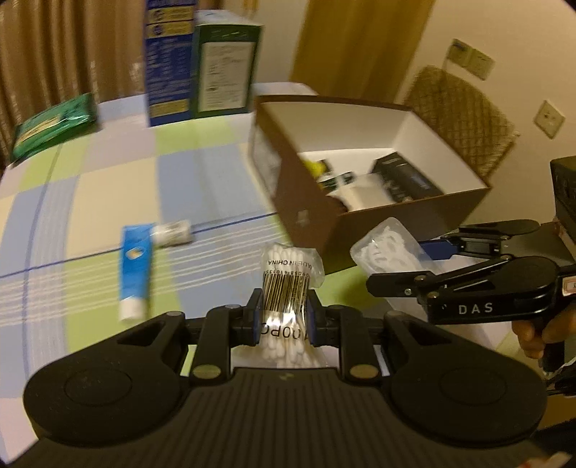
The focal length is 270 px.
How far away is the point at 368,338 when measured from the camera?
0.249 ft

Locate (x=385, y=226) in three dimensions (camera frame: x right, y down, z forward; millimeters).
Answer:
(88, -4, 226)

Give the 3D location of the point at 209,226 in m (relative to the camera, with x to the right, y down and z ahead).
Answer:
(-0.099, -0.004, 0.341)

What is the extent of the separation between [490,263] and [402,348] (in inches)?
4.66

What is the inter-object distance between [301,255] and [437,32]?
102.4 cm

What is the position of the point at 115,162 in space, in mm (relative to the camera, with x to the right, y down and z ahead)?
(-288, -115, 377)

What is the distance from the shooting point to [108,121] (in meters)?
0.45

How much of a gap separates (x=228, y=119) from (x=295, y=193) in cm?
31.0

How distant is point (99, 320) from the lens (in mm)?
230

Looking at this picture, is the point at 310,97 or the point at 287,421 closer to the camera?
the point at 287,421

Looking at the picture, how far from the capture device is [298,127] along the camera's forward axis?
42.7cm

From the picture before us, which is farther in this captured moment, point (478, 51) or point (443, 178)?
point (478, 51)

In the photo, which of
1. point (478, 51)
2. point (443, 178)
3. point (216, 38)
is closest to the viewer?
point (216, 38)

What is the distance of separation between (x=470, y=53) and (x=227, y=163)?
2.839ft

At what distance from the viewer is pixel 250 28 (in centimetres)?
38.3

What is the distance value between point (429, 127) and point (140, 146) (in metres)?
0.55

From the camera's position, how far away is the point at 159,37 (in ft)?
1.06

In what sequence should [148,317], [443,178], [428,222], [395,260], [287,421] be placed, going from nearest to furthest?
[287,421] < [395,260] < [148,317] < [428,222] < [443,178]

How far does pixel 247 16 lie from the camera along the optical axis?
2.634 ft

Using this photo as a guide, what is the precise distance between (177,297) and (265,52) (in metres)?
0.85

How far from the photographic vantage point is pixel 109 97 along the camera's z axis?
1069 mm

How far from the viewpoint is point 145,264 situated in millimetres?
272

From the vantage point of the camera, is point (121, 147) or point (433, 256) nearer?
point (433, 256)
